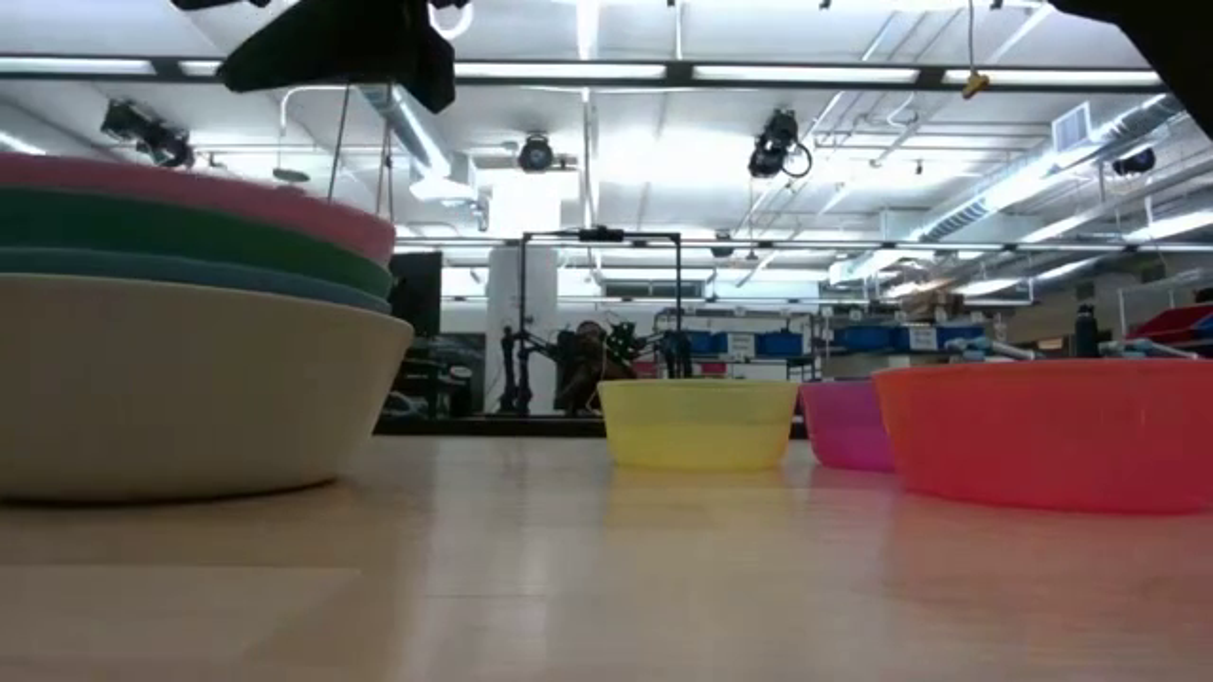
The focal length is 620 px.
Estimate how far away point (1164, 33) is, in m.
0.34
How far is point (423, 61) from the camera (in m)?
0.32
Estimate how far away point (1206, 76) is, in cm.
34.5
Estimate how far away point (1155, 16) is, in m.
0.34
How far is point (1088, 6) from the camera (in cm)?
35.8
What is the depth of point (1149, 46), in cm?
35.5
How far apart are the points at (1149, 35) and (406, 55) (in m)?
0.41
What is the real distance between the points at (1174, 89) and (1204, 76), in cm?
1.5
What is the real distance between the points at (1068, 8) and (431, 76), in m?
0.37
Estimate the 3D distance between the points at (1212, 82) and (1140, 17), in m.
0.05
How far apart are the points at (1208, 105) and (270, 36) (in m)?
0.49
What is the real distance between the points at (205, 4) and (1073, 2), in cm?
44.3
